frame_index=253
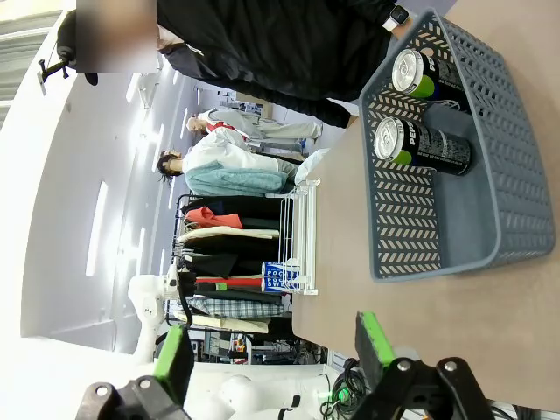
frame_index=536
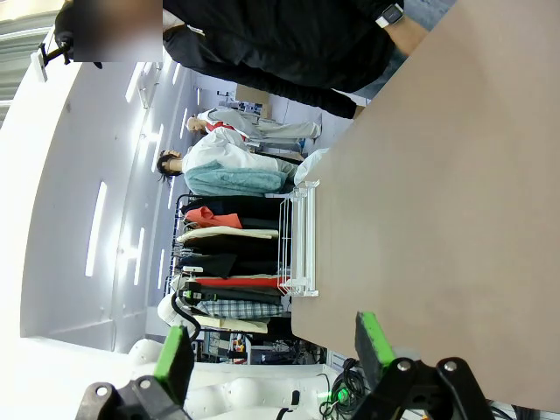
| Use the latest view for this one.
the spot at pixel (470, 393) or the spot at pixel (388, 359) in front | the spot at pixel (470, 393) |
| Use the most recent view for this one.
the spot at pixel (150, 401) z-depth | 3.2 inches |
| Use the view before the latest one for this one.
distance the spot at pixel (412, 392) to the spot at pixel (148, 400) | 3.3 inches |
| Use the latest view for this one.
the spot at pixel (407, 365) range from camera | 3.6 inches |
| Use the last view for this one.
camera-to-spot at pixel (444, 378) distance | 3.2 inches |
